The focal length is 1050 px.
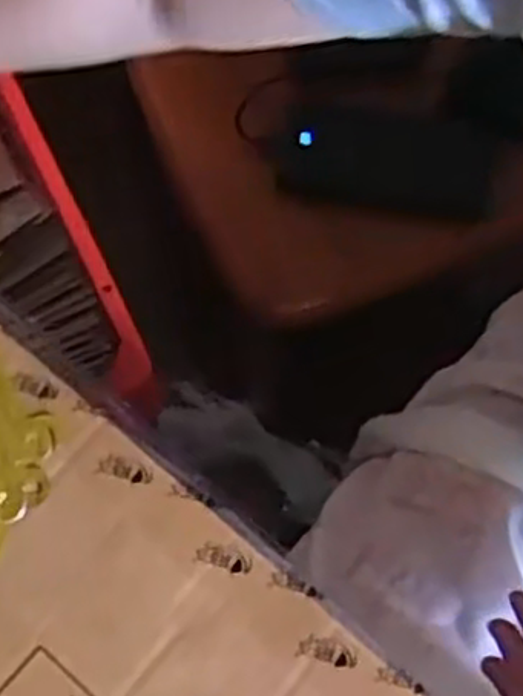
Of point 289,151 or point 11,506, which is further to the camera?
point 289,151

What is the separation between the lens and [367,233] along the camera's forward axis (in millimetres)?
816

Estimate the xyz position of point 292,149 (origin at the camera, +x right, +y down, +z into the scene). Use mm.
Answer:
(23, -154, 810)

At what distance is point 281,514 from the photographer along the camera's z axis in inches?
46.19

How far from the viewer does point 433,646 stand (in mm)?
524

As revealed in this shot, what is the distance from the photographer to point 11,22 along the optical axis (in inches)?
19.48

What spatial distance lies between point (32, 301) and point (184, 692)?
39.6cm

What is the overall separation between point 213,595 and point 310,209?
1.521ft

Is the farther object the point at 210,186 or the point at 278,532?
the point at 278,532

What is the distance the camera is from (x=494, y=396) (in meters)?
0.614

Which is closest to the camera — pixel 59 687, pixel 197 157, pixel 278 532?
pixel 59 687

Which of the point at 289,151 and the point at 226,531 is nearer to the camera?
the point at 226,531

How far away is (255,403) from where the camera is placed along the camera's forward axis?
123.0 centimetres

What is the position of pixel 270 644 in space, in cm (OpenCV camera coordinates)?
(0.3, 11.2, 39.8)

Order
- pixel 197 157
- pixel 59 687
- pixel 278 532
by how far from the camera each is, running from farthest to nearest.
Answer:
pixel 278 532, pixel 197 157, pixel 59 687

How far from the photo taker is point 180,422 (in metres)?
1.219

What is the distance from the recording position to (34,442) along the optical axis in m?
0.414

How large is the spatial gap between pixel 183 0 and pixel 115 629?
0.256 meters

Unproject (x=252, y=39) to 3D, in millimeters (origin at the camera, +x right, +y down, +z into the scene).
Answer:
(-4, -129, 434)

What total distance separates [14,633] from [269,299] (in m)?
0.444

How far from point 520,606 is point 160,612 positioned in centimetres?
17.1

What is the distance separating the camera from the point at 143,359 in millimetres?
687

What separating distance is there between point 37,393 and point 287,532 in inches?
30.54
